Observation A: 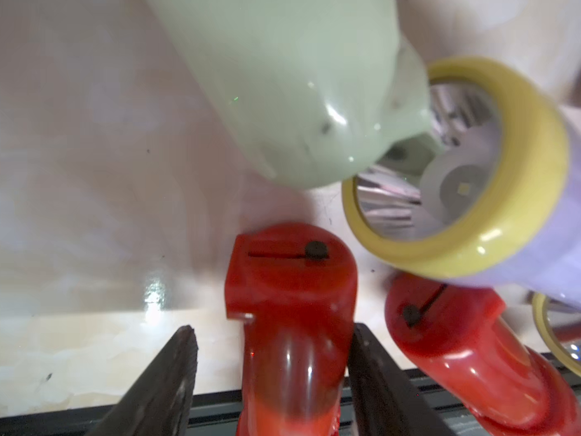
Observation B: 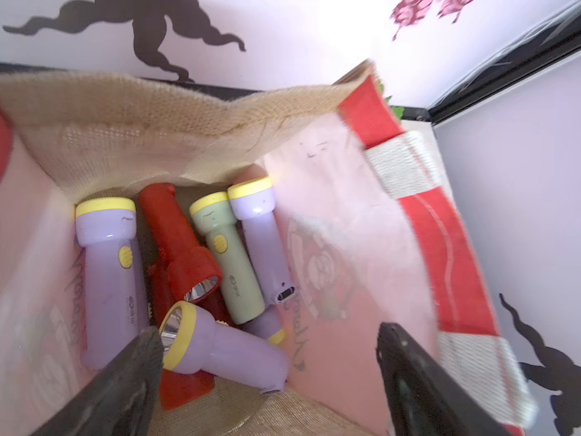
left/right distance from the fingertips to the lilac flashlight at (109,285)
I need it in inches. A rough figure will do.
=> left: 5
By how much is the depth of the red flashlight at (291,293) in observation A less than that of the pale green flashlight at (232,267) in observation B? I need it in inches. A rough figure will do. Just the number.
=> 8
